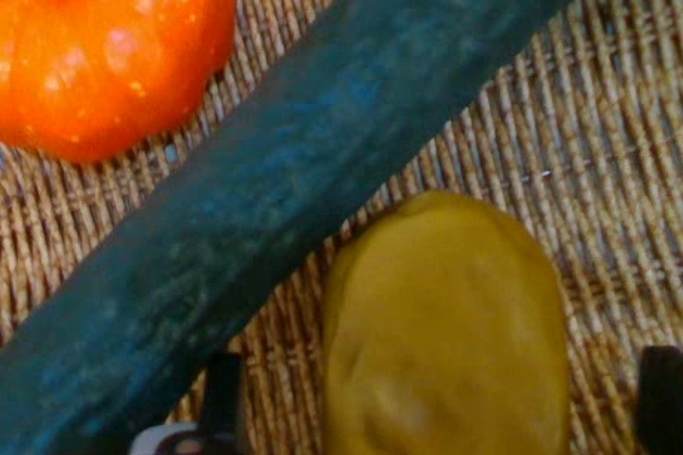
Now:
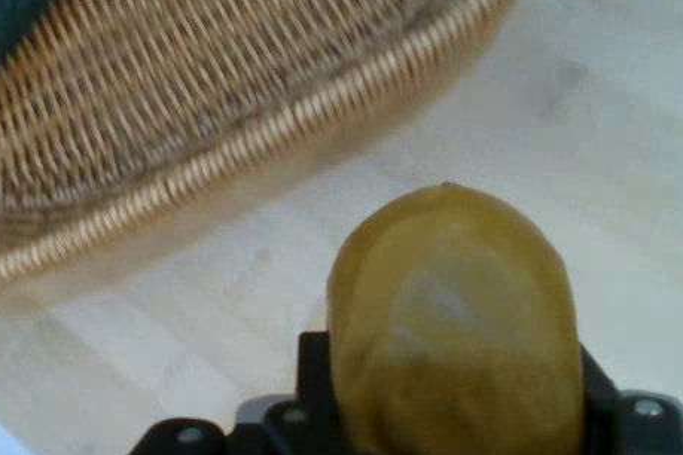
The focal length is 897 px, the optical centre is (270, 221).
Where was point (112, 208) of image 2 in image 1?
out of view
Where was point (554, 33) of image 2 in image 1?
out of view
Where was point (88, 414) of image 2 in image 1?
out of view
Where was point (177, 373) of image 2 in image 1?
out of view
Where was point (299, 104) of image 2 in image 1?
out of view
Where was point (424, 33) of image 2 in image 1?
out of view
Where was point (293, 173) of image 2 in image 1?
out of view
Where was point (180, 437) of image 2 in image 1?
on the gripper
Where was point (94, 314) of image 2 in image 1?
out of view
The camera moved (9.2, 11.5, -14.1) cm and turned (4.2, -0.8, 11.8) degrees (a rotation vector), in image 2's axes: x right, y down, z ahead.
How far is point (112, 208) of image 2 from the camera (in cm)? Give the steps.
In image 1: out of view, so can't triangulate
Estimated depth ≈ 27.0 cm
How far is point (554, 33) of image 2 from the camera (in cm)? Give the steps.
In image 1: out of view, so can't triangulate
Estimated depth ≈ 32.8 cm
